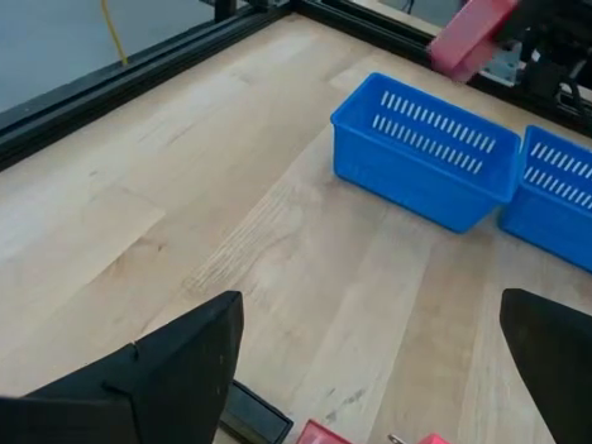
Which way should the gripper drift, left or right, to bump into the blue slatted plastic tray at (x=415, y=134)?
Right.
Does the red charger block at (x=463, y=46) lie within pixel columns width / 2 to width?
Yes.
